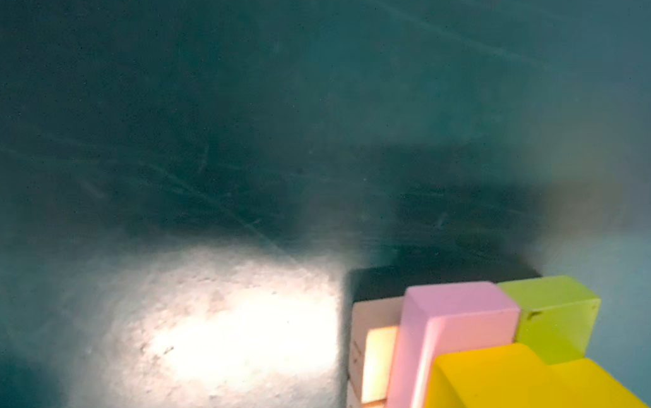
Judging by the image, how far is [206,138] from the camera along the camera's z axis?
105 millimetres

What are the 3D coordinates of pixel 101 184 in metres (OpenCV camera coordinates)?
(-0.048, -0.004, 0.103)

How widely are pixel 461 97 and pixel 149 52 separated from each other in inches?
3.02

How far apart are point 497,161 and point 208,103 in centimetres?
8.3

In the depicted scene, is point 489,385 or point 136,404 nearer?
point 489,385

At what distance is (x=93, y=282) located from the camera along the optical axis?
110 millimetres

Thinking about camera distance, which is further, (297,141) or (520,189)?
(520,189)

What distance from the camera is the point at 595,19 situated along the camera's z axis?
0.386 ft

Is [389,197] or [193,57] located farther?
[389,197]

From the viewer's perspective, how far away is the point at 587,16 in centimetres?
11.7

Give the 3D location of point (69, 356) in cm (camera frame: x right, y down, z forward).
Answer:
(-6.1, 3.5, 11.5)

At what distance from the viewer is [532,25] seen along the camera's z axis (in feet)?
0.374

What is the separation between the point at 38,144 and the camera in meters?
0.098

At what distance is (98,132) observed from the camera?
10.0cm

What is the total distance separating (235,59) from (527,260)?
11.2 cm

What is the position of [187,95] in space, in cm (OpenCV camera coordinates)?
(-2.9, -2.2, 10.1)

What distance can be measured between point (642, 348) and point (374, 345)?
0.493 ft

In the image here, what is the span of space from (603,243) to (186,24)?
154 mm

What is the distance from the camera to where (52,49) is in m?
0.093

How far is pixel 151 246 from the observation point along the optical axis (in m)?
0.110

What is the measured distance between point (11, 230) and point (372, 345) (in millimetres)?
87
